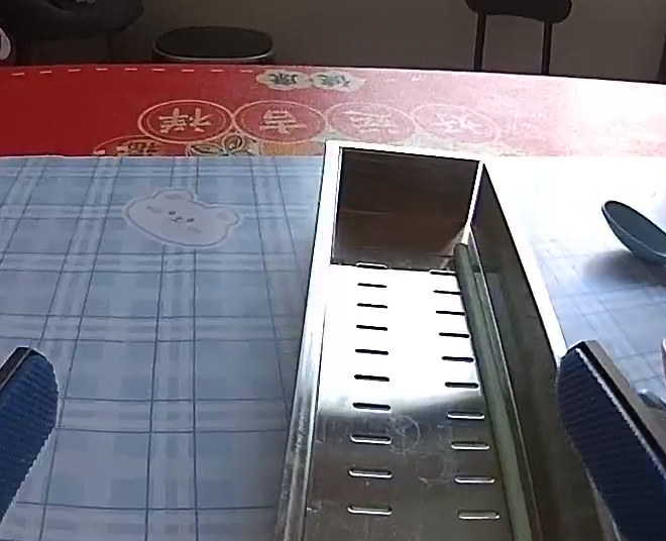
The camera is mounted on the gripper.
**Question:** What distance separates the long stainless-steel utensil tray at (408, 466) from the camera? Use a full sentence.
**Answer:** Seen from the camera, the long stainless-steel utensil tray at (408, 466) lies at a depth of 8.6in.

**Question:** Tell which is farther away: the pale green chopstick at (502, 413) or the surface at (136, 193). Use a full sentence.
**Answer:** Between the surface at (136, 193) and the pale green chopstick at (502, 413), the one that lies farther from the camera is the surface at (136, 193).

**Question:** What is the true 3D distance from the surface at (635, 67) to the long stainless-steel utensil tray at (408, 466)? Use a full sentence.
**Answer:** Measured in 3D, the distance from the surface at (635, 67) to the long stainless-steel utensil tray at (408, 466) is 62.1in.

